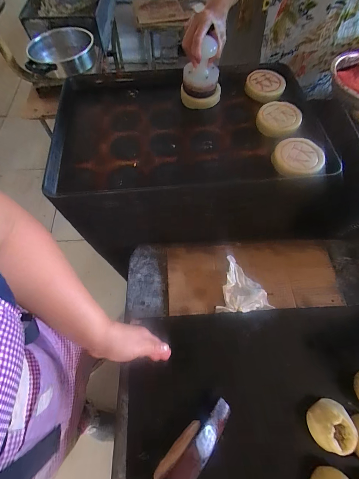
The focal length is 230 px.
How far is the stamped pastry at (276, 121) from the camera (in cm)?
53.7
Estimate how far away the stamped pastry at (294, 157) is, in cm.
48.3
